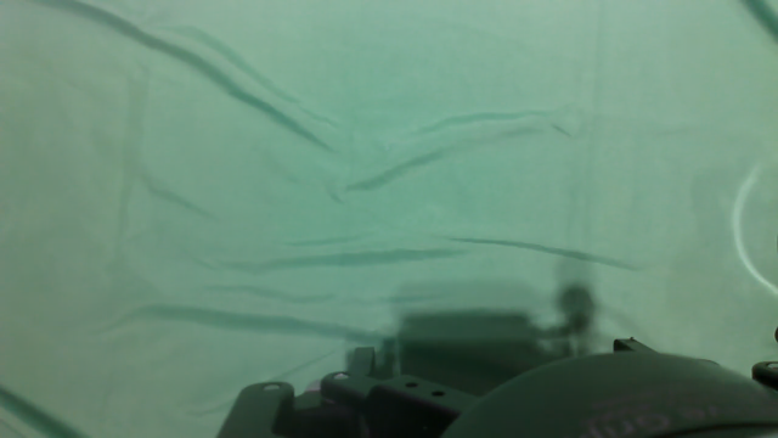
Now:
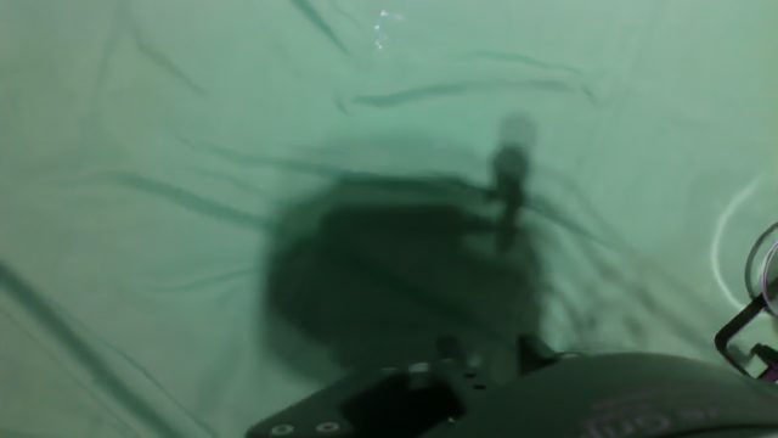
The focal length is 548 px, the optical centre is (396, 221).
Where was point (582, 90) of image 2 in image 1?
[554, 127]
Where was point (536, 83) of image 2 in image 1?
[508, 132]
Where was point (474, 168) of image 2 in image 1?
[478, 226]
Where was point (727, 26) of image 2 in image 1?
[671, 36]
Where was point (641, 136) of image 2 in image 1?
[624, 155]
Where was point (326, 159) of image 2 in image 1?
[333, 249]
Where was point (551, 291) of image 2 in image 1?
[585, 327]
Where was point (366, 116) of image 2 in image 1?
[360, 200]
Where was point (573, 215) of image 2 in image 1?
[583, 246]
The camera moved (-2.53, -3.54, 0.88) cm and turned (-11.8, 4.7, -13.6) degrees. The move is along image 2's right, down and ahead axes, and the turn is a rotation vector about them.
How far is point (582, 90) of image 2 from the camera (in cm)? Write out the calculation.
Same point in image 1: (554, 127)
Lens distortion: small
Corrected for the turn = (554, 127) rotated by (11.8, -4.7, 13.6) degrees = (545, 46)
Disparity in y = 46 - 90 = -44 px
Pixels from centre = 46 - 221 = -175 px
Depth = (focal length · move down - pixels from centre · move ahead) / disparity = (548 · (-3.54) - (-175) · 0.88) / (-44) = (-1939.92 - (-154)) / (-44) = -1785.92 / (-44) = 40.6 cm
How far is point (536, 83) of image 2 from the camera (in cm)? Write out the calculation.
Same point in image 1: (508, 132)
Lens distortion: small
Corrected for the turn = (508, 132) rotated by (11.8, -4.7, 13.6) degrees = (499, 39)
Disparity in y = 39 - 83 = -44 px
Pixels from centre = 39 - 221 = -182 px
Depth = (focal length · move down - pixels from centre · move ahead) / disparity = (548 · (-3.54) - (-182) · 0.88) / (-44) = (-1939.92 - (-160.16)) / (-44) = -1779.76 / (-44) = 40.4 cm
